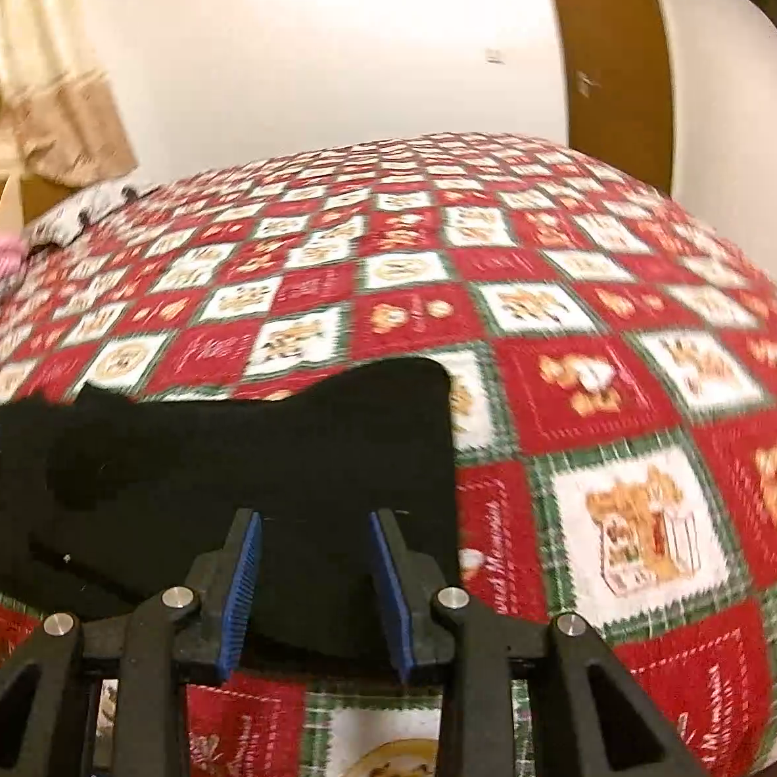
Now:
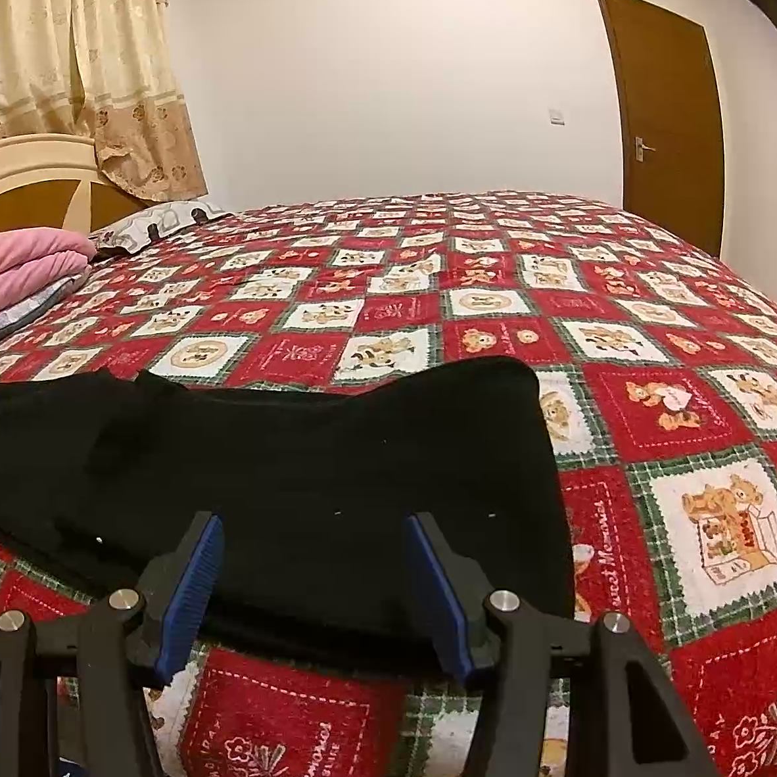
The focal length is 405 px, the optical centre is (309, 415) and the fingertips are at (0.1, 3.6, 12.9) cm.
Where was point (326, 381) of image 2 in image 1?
[237, 378]
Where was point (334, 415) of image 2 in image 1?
[254, 421]
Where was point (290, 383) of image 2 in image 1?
[203, 384]
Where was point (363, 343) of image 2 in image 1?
[275, 329]
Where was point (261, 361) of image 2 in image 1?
[178, 362]
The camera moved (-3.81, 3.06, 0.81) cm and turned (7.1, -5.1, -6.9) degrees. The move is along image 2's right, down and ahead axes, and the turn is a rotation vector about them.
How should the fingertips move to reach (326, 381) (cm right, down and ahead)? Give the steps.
Match in image 1: (237, 378)
Lens distortion: small
With the camera's turn undone = (237, 378) rotated by (-7.1, 5.1, 6.9) degrees = (276, 422)
Parallax in x = 276 - 326 = -50 px
Pixels from centre = 276 - 309 = -33 px
Depth = (focal length * move right - pixels from centre * move ahead) / parallax = (405 * (-3.81) - (-33) * 0.81) / (-50) = (-1543.05 - (-26.73)) / (-50) = -1516.32 / (-50) = 30.3 cm
Right of the camera = (x - centre x) * depth / focal length = (326 - 309) * 30.3 / 405 = 1.3 cm
Down from the camera = (y - centre y) * depth / focal length = (381 - 415) * 30.3 / 405 = -2.5 cm
Offset = (right, down, depth) - fingertips = (1.3, -2.5, 30.3) - (0.1, 3.6, 12.9) = (1.2, -6.1, 17.4) cm
Between the fingers? no
